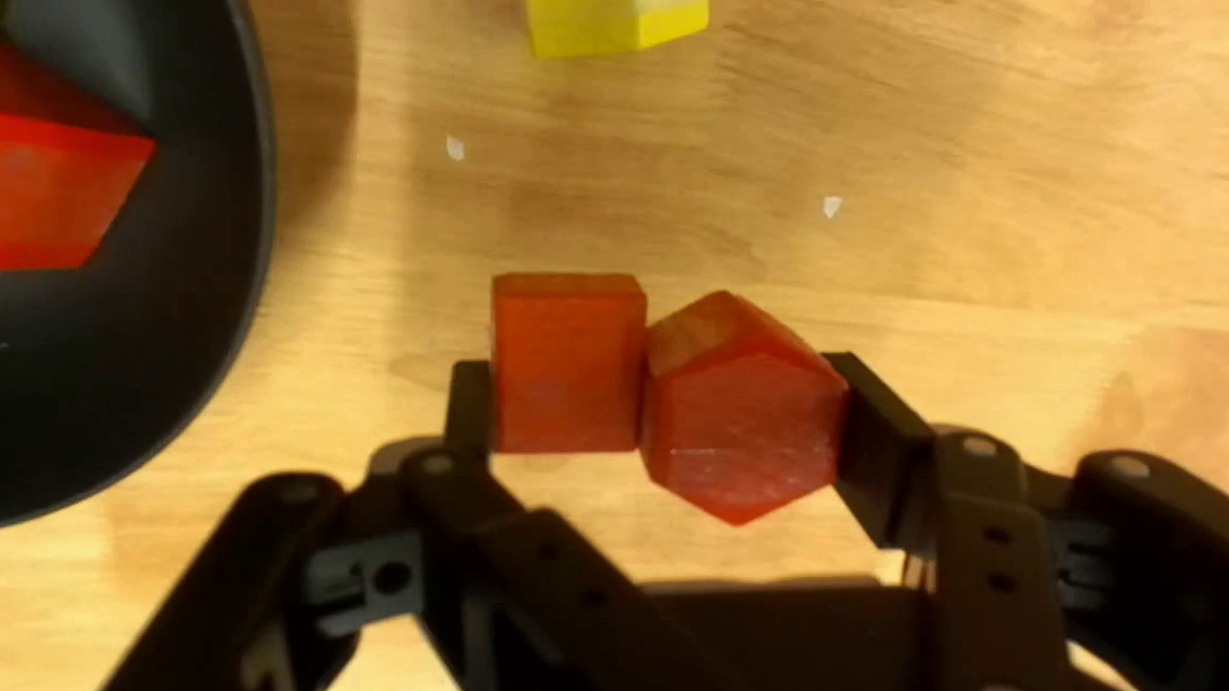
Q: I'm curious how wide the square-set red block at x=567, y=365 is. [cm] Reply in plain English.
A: About 2.8 cm across.
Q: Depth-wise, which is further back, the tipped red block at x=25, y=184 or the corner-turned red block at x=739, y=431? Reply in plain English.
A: The tipped red block.
